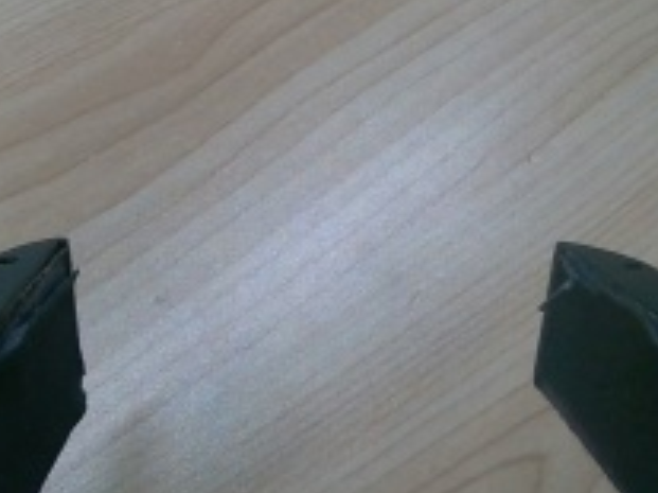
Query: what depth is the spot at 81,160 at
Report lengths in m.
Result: Somewhere near 0.157 m.
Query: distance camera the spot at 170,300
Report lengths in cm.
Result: That's 14.5 cm.
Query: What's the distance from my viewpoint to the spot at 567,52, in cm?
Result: 19.4 cm, roughly.
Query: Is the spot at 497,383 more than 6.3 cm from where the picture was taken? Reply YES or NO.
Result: YES.
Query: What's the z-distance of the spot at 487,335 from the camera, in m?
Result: The spot at 487,335 sits about 0.153 m away.
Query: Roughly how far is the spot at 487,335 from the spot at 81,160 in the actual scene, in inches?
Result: Looks like 3.9 in.
